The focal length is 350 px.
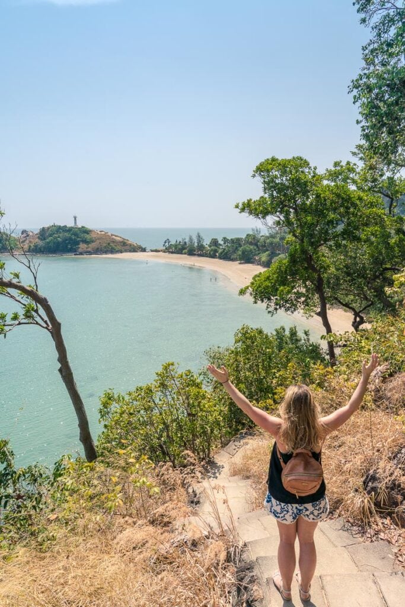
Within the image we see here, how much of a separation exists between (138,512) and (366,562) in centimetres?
255

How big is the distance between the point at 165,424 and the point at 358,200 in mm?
10382

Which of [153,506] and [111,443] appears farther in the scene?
[111,443]

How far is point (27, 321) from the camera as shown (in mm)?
8320

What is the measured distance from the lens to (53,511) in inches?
190

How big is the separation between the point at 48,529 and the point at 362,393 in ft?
12.6

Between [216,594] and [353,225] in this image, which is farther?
[353,225]

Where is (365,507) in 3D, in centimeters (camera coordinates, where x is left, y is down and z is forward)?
(-156, 194, 330)

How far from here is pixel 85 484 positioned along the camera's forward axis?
516 centimetres

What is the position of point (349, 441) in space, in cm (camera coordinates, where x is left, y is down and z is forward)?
(-178, 167, 418)

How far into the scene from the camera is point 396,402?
16.2 feet

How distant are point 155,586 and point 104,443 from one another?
585 cm

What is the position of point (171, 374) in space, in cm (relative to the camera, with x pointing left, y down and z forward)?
(70, 158, 773)

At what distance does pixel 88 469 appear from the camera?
16.8 feet

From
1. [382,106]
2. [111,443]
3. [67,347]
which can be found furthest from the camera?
[67,347]

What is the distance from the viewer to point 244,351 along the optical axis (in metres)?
9.81

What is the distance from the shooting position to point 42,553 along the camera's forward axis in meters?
3.44

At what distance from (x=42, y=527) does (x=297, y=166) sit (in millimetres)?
12732

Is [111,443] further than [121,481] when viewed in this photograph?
Yes

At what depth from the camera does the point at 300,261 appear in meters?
13.2

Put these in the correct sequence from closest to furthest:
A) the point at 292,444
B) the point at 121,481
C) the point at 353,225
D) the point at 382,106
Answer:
1. the point at 292,444
2. the point at 121,481
3. the point at 382,106
4. the point at 353,225

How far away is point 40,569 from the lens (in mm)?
2928

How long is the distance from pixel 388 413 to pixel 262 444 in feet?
6.89
